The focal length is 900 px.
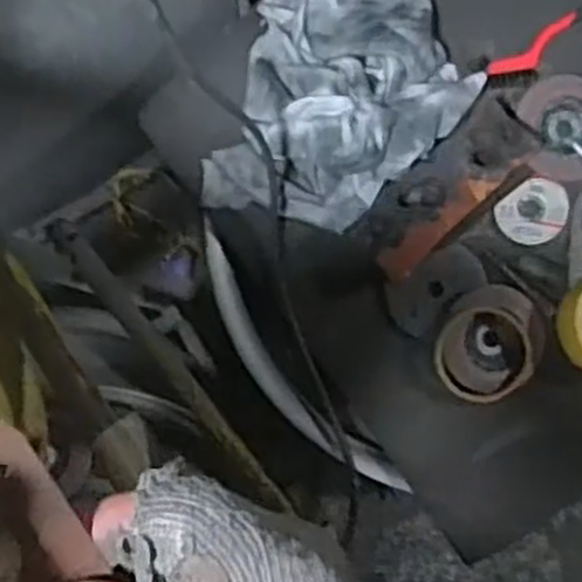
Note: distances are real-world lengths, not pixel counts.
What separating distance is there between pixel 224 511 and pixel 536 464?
55.1cm

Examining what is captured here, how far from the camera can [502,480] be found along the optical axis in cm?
73.9

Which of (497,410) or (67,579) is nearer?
(67,579)

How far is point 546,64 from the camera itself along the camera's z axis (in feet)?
2.58

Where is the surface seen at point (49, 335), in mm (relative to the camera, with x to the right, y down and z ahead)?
(-124, 23, 472)

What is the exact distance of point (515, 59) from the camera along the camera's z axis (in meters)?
0.77

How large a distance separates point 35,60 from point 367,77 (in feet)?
0.92

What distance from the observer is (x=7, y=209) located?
3.466 ft

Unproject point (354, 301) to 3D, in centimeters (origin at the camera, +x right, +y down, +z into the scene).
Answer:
(5.6, 0.9, 78.8)

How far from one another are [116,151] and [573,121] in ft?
1.82

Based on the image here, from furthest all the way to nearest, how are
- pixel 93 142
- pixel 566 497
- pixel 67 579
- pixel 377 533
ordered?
pixel 377 533, pixel 93 142, pixel 566 497, pixel 67 579

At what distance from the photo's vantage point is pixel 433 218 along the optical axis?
2.387 ft

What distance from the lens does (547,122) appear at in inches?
30.44

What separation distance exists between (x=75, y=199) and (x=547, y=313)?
619mm

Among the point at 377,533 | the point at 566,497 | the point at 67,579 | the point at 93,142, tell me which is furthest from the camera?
the point at 377,533

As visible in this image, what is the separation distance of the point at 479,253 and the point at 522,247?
1.50 inches

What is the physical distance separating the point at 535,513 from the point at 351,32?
426mm

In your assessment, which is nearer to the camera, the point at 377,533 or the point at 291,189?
the point at 291,189

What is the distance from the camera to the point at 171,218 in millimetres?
1127

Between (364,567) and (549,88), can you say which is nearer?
(549,88)

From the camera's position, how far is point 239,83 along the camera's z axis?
760 mm

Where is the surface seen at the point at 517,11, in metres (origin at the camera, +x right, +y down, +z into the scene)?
(0.198, -0.244, 0.784)

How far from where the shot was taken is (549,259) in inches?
30.22
